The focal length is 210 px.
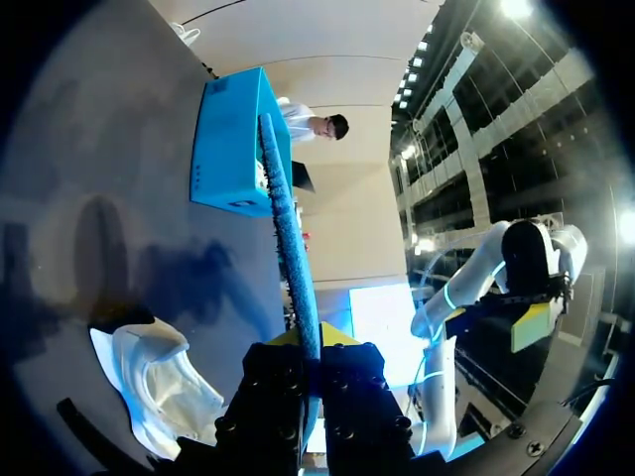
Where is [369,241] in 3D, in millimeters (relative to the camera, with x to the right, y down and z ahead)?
(631, -18, 2399)

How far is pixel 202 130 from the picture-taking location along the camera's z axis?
1.110 feet

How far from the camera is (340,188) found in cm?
258.0

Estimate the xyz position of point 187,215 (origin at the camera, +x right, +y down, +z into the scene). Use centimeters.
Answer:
(-23.8, -5.1, 33.5)

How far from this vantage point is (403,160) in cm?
587.8

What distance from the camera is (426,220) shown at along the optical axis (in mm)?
5326

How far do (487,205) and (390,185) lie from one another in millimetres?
2399

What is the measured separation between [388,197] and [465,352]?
427.6 cm

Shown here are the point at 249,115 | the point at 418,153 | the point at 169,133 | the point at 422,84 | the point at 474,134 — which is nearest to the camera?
the point at 169,133

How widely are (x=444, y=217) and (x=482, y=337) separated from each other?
3.067 meters

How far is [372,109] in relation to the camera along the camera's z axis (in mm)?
2018

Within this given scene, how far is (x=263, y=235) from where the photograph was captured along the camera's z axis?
31.53 inches

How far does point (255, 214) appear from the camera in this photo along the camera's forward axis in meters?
0.644

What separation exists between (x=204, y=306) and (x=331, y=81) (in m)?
2.169

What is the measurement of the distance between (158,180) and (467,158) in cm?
489.7

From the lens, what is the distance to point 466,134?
10.187 feet

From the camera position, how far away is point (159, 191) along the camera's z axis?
0.257 meters

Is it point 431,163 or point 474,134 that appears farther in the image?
point 431,163

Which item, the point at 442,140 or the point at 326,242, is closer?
the point at 326,242

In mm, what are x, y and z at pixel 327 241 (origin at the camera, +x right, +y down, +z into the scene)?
(144, -18, 2434)

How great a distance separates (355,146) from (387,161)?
521 mm

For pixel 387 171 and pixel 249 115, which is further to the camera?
pixel 387 171

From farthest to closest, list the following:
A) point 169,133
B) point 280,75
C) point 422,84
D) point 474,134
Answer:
point 422,84
point 474,134
point 280,75
point 169,133
